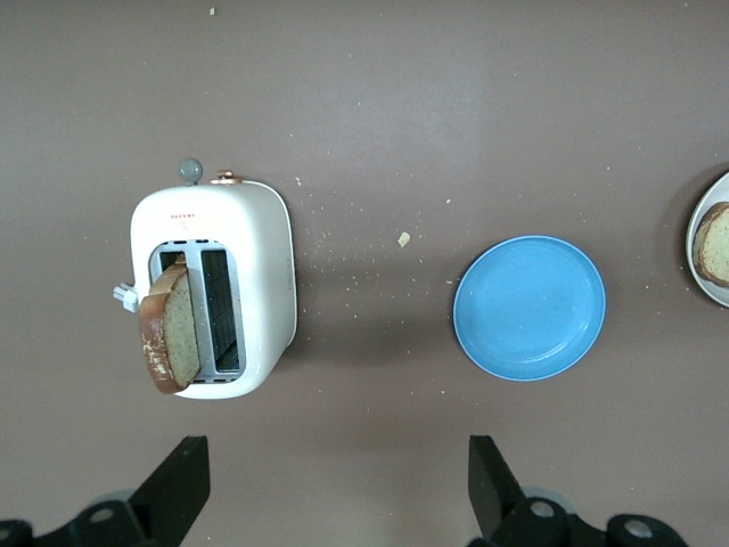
Distance of point (337, 471) from the lens? 662 mm
Work out how far the toaster located at (218, 291) is from the camera's viewpoint. 475 mm
Roughly how far is point (453, 512) from the toaster located at (218, 291) in the actual scene? 493 mm
Measure point (337, 471) to point (426, 350), straight line. 233 mm
Quick one: depth of point (209, 150)? 564 mm
